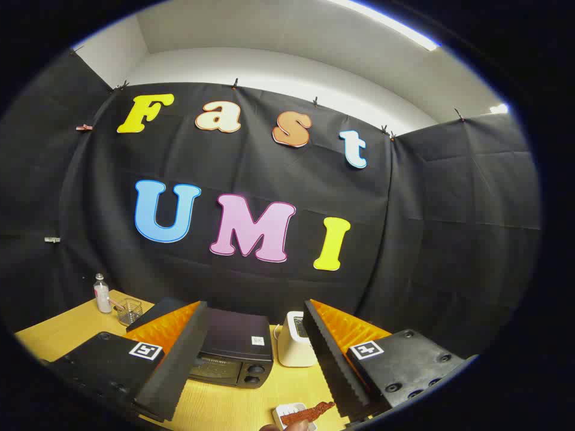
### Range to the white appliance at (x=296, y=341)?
17.7 in.

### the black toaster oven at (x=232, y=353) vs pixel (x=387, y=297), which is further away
Pixel (x=387, y=297).

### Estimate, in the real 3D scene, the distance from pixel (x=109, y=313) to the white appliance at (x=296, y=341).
28.8 in.

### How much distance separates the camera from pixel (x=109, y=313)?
16.9 in.

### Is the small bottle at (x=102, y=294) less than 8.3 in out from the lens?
No.

